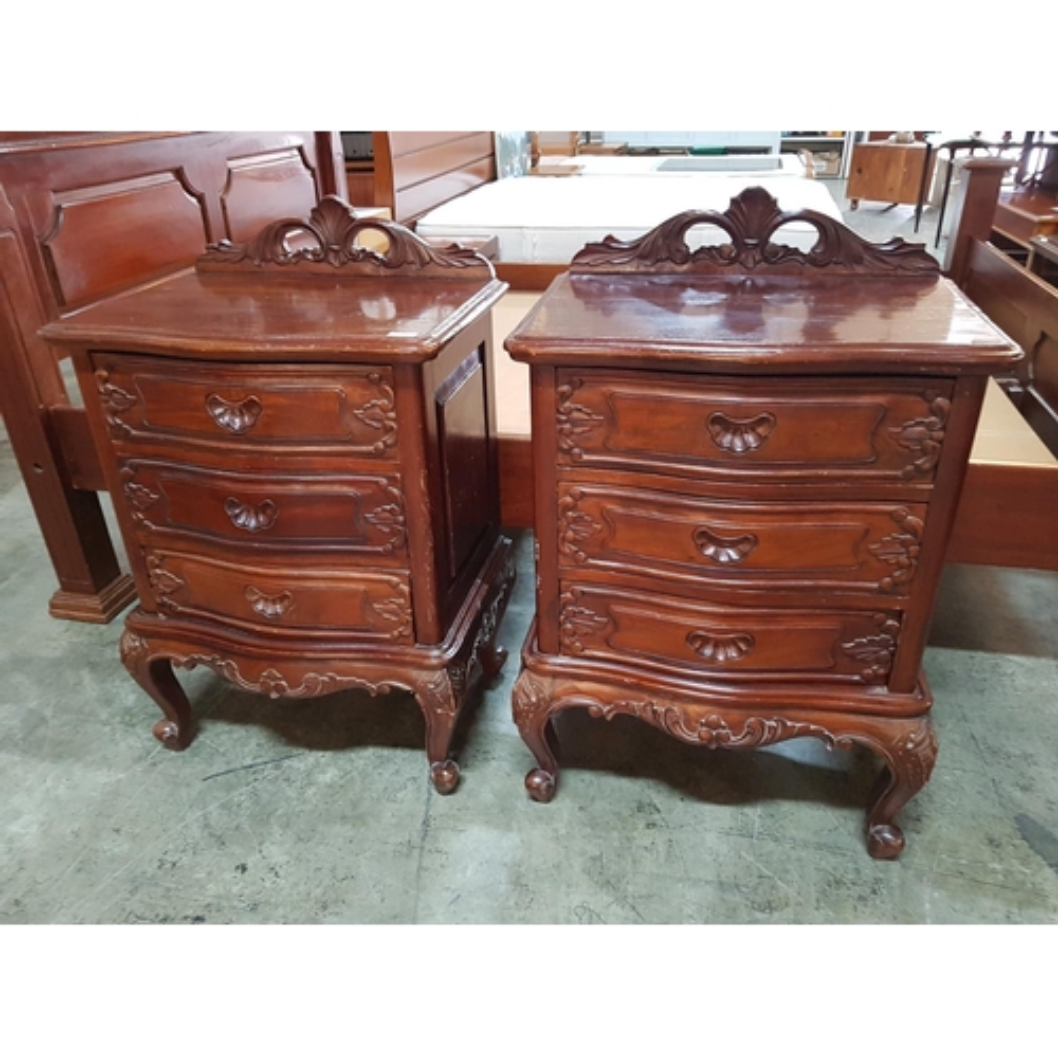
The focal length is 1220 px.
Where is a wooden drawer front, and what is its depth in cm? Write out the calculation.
Location: (752, 426)
Edges: (557, 417), (942, 434)
Size in pixels = sqrt((942 - 557)^2 + (434 - 417)^2) = 385 px
Physical size: about 44.5 cm
Distance from the camera = focal length * physical size / size in pixels = 1220 * 44.5 / 385 = 141.0 cm
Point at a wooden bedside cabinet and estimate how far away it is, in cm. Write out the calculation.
Location: (748, 487)
Edges: (728, 748), (767, 195)
Size in pixels = sqrt((767 - 728)^2 + (748 - 195)^2) = 554 px
Physical size: about 67.3 cm
Distance from the camera = focal length * physical size / size in pixels = 1220 * 67.3 / 554 = 148.2 cm
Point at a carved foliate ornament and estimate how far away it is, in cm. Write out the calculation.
Location: (752, 246)
Edges: (587, 246), (938, 263)
Size in pixels = sqrt((938 - 587)^2 + (263 - 246)^2) = 351 px
Physical size: about 46.2 cm
Distance from the camera = focal length * physical size / size in pixels = 1220 * 46.2 / 351 = 160.6 cm
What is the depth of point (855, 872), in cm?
162.7
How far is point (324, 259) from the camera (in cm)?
171.6
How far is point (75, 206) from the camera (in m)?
1.948
